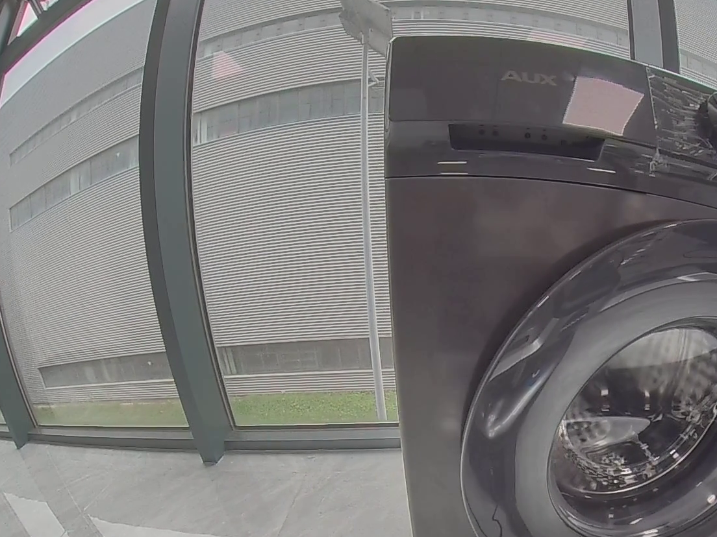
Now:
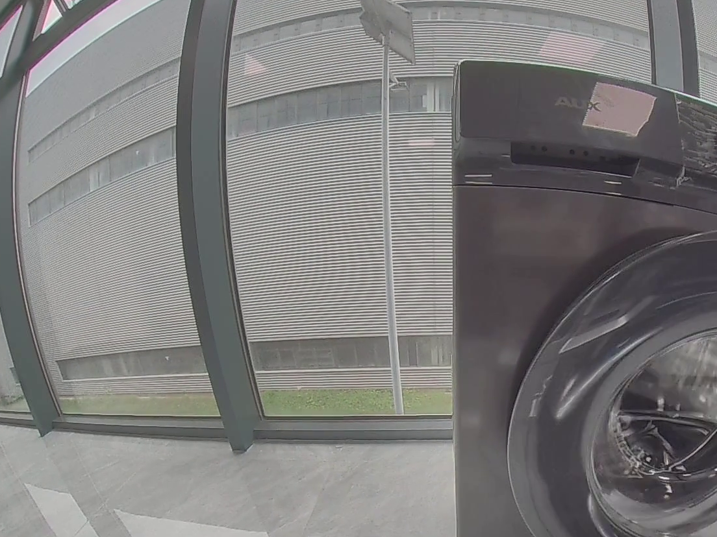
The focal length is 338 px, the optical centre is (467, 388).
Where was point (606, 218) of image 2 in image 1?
[567, 205]
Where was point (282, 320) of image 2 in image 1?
[260, 324]
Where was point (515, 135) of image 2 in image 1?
[455, 116]
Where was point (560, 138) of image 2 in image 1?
[510, 119]
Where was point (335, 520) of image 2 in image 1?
[305, 534]
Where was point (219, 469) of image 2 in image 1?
[190, 482]
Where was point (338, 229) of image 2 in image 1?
[315, 231]
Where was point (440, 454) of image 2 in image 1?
hidden
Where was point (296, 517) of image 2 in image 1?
[265, 533]
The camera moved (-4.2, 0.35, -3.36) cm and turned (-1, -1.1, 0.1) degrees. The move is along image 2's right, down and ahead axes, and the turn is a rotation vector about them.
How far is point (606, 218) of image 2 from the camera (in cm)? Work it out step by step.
In image 1: (567, 205)
Lens distortion: too large to triangulate
Depth ≈ 28.0 cm
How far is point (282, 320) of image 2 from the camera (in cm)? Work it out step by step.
In image 1: (260, 324)
Lens distortion: too large to triangulate
Depth ≈ 105.2 cm
